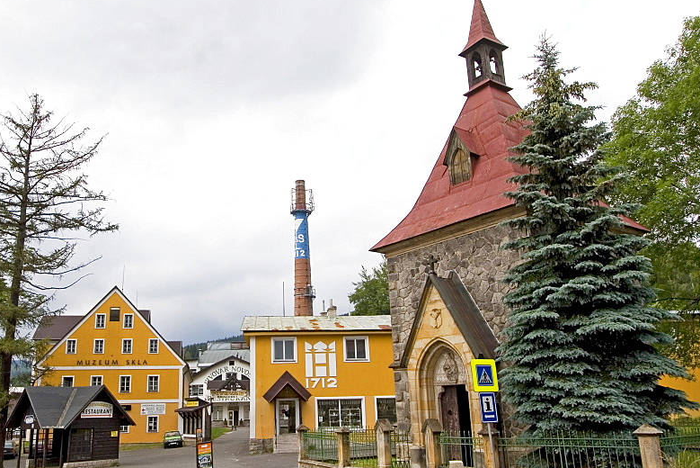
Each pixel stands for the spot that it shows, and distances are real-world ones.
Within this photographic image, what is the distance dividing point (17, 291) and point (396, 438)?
18.9 meters

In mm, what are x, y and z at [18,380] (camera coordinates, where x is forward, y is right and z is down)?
(28944, -16927, 7454)

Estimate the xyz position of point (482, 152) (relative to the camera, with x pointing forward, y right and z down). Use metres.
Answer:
(17.34, 3.81, -2.33)

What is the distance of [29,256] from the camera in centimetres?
2520

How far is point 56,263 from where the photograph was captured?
25.9 meters

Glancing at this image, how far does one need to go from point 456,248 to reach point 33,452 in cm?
2165

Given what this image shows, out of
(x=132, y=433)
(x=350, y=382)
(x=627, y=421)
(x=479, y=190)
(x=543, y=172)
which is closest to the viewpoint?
(x=627, y=421)

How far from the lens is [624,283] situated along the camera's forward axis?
12048mm

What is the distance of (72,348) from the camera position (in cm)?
3705

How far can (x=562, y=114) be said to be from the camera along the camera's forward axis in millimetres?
13125

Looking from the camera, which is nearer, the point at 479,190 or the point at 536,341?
the point at 536,341

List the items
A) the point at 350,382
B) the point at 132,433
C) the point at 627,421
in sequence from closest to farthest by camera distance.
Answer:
the point at 627,421 < the point at 350,382 < the point at 132,433

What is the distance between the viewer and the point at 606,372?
11.8m

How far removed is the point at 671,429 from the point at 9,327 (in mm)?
24468

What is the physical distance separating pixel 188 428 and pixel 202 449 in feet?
101

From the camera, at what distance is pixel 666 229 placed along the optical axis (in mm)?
16156

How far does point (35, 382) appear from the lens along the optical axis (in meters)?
26.9

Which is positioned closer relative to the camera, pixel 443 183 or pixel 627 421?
pixel 627 421

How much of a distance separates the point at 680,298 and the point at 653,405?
21.8ft

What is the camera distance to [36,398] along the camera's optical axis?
24284 mm

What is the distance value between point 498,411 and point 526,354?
7.11 feet

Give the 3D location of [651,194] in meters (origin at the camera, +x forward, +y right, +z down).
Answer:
(17.16, 8.46, -1.09)

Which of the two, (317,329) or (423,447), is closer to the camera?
(423,447)
